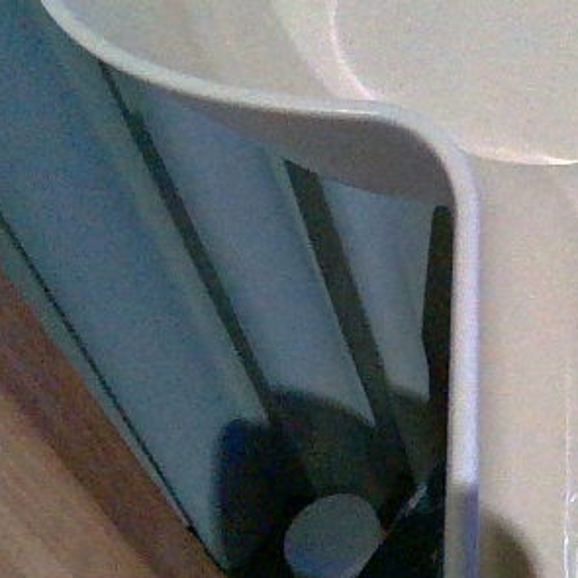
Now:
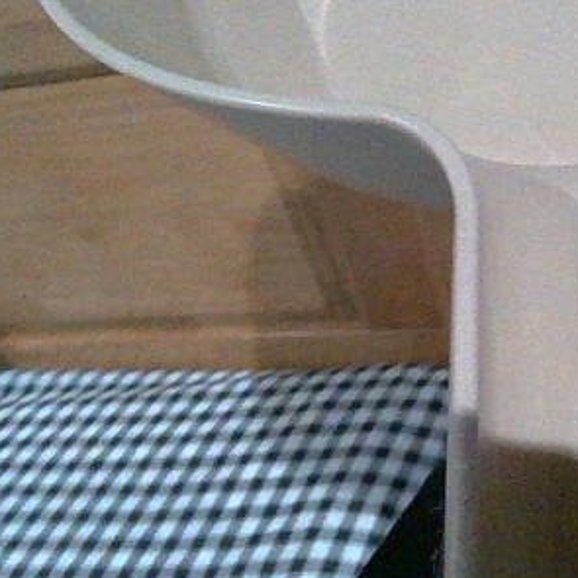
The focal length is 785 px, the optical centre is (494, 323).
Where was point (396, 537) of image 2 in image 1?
on the gripper
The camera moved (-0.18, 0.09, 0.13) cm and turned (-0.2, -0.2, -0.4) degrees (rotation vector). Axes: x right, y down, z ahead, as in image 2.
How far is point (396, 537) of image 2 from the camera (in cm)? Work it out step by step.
Same point in image 1: it moves with the camera, so can't triangulate
Estimated depth ≈ 8.3 cm
